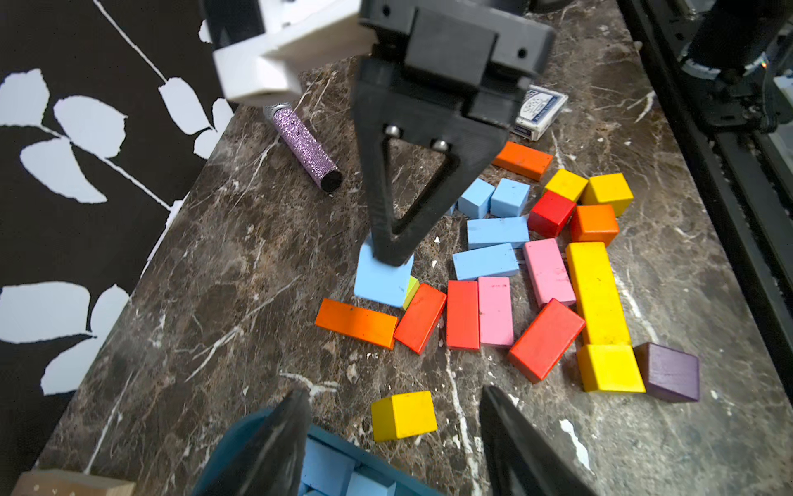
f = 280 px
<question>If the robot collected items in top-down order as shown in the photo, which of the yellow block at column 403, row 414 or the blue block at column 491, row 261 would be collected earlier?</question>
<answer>the blue block</answer>
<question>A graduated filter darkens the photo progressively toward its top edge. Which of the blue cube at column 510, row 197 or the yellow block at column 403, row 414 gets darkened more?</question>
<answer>the blue cube</answer>
